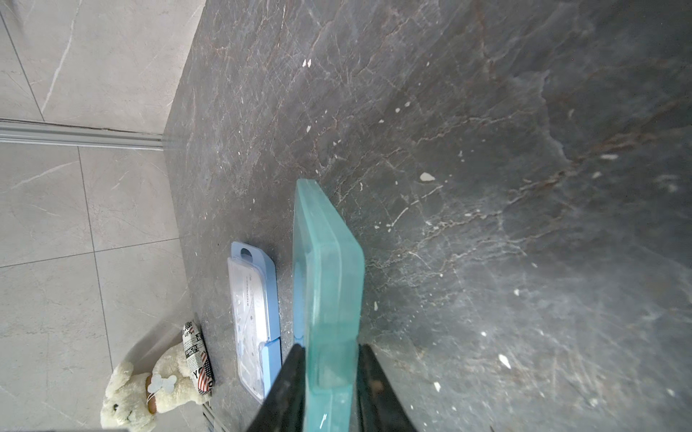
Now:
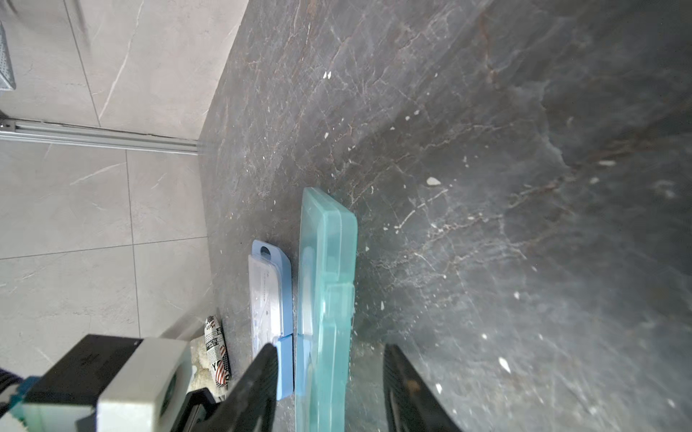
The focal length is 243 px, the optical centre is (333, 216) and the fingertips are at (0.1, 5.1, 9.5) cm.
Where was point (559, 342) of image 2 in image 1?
[560, 337]
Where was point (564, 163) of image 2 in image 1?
[565, 157]
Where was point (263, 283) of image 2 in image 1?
[245, 287]
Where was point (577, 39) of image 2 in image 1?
[579, 27]
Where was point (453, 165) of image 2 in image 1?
[448, 160]
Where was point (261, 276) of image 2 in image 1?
[243, 280]
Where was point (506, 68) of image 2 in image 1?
[503, 57]
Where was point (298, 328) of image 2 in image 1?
[287, 331]
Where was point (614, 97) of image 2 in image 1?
[617, 88]
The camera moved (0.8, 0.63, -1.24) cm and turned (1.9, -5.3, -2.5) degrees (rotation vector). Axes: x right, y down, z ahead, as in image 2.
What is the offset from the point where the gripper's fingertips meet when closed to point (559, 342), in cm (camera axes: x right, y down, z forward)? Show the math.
Match in image 1: (560, 337)
Lens distortion: small
Corrected for the turn = (560, 337) rotated by (-1.9, 5.3, 2.5) degrees = (605, 372)
Shift in x = 605 - 559 = 46 px
Pixels from centre = 605 - 333 = 272 px
Depth = (focal length · move right - pixels from centre · move ahead) / shift = (243 · 0.8 - 272 · (-1.24)) / 46 = (194.4 - (-337.28)) / 46 = 531.68 / 46 = 11.6 cm
Right of the camera ≈ 10.9 cm
Down from the camera ≈ 5.6 cm
From the fingertips = (right, down, depth) - fingertips = (10.9, 5.6, 11.6) - (0.1, 5.1, 9.5) = (10.8, 0.5, 2.1) cm
Is that point where the fingertips would close? no
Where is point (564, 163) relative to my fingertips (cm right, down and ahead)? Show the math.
Match in image 1: (565, 157)
Lens distortion: small
Corrected for the turn = (565, 157) rotated by (-1.9, 5.3, 2.5) degrees = (613, 172)
Shift in x = 613 - 564 = 49 px
Pixels from centre = 613 - 333 = 280 px
Depth = (focal length · move right - pixels from centre · move ahead) / shift = (243 · 0.8 - 280 · (-1.24)) / 49 = (194.4 - (-347.2)) / 49 = 541.6 / 49 = 11.1 cm
Right of the camera ≈ 10.6 cm
Down from the camera ≈ -2.2 cm
From the fingertips = (right, down, depth) - fingertips = (10.6, -2.2, 11.1) - (0.1, 5.1, 9.5) = (10.5, -7.3, 1.6) cm
Is that point where the fingertips would close? no
